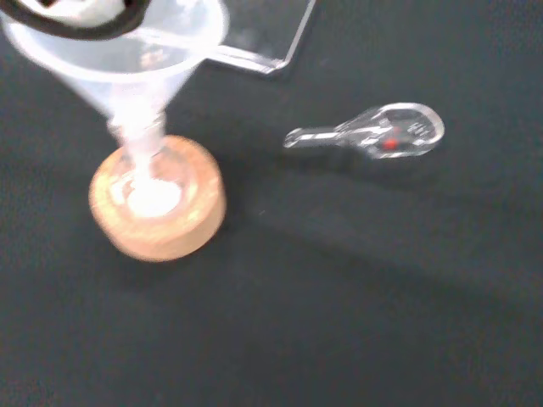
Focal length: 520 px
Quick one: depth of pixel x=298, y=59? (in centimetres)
41.8 centimetres
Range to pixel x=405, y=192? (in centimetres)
35.7 centimetres
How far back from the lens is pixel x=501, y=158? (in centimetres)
37.2 centimetres
